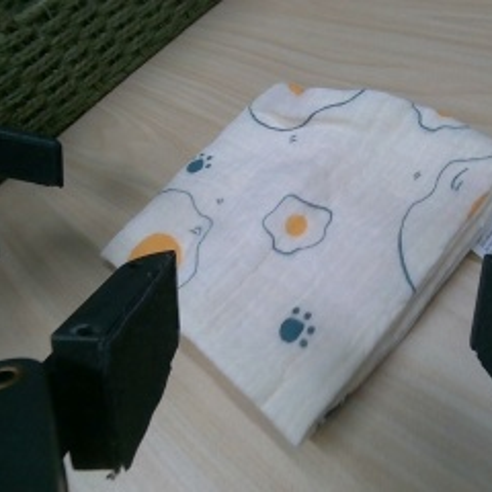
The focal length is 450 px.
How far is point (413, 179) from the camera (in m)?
0.195
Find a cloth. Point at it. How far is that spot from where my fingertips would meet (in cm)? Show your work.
Where the fingertips would meet: pixel (317, 271), depth ~ 11.2 cm
Cloth: pixel (310, 247), depth ~ 19.2 cm
Forward = object depth - fingertip depth = 19.2 - 11.2 = 8.0 cm
Right of the fingertips ~ 0.3 cm
Down from the fingertips ~ -0.6 cm
Distance = sqrt(forward**2 + right**2 + down**2) = sqrt(8.0**2 + 0.3**2 + (-0.6)**2) = 8.0 cm
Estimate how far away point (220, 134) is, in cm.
25.8
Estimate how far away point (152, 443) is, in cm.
18.1
